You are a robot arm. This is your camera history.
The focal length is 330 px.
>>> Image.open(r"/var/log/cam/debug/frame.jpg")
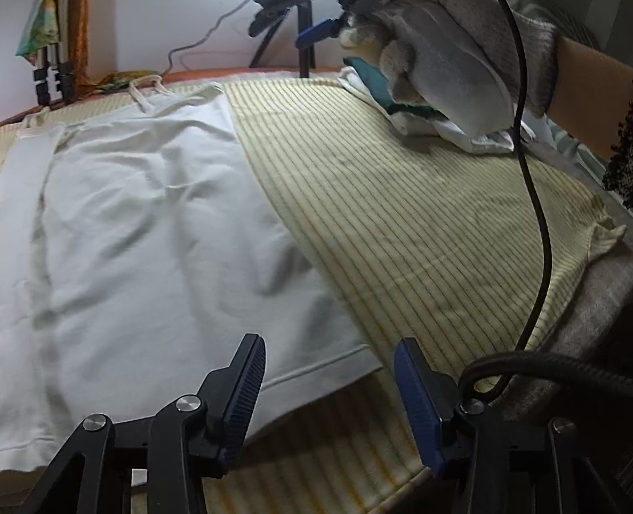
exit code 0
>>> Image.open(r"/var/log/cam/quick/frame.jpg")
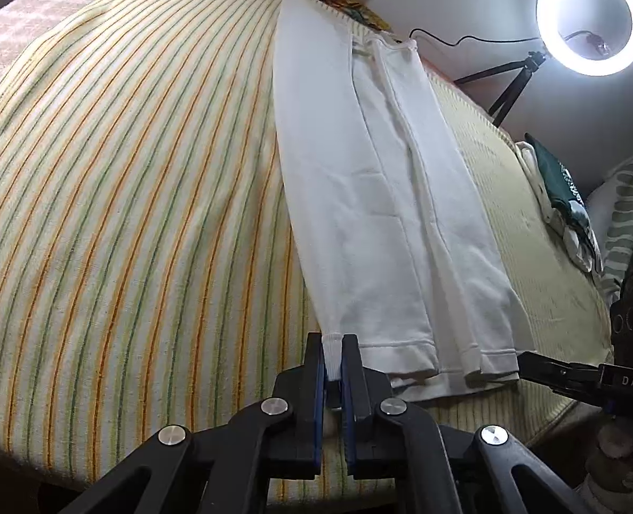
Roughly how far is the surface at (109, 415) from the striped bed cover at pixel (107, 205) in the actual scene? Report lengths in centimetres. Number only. 8.3
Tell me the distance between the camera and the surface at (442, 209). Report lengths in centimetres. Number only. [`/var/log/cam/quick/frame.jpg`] 24.2
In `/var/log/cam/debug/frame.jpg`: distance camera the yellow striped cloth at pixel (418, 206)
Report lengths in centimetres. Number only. 28.3
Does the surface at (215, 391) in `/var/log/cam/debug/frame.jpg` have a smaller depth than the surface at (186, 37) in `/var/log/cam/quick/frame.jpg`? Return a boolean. true
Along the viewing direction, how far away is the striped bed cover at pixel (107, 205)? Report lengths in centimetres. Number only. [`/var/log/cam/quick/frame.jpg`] 11.5
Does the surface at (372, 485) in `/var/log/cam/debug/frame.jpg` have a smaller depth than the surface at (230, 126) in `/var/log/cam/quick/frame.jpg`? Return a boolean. true
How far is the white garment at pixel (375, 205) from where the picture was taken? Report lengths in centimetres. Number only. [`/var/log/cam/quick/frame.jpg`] 19.9
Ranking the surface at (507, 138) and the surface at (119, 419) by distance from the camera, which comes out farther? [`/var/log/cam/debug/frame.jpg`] surface at (507, 138)
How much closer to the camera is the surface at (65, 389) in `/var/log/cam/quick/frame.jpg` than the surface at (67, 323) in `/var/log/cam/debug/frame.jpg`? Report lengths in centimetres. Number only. 7.1
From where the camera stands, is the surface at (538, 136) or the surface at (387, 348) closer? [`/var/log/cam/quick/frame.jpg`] surface at (387, 348)
